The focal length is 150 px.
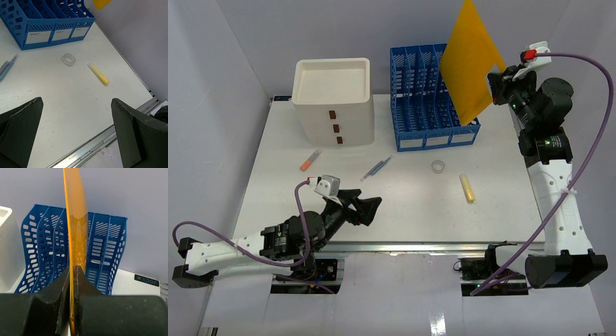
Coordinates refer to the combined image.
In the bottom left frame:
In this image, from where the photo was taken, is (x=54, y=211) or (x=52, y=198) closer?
(x=54, y=211)

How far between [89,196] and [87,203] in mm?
27

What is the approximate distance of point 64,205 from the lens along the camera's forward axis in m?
0.579

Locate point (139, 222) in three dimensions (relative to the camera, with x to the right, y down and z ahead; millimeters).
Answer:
(197, -105, 528)

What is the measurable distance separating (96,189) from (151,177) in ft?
0.550

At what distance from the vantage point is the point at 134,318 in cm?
3.0

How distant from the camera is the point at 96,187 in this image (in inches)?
19.33

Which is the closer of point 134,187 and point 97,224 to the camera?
point 134,187

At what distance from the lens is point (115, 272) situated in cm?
45.8

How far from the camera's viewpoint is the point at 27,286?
54.4cm

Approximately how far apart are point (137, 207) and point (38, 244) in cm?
34.8

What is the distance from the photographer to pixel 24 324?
3.7 centimetres

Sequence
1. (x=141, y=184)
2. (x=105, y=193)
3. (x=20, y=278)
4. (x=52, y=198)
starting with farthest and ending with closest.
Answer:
(x=20, y=278), (x=52, y=198), (x=105, y=193), (x=141, y=184)

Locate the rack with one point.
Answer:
(106,250)

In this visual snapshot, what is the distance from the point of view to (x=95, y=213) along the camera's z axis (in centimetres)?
48.0

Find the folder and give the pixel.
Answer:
[74, 216]

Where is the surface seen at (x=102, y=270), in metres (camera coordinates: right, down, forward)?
(0.086, 0.088, 0.686)

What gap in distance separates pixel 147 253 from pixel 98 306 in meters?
0.630

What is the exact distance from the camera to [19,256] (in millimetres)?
616
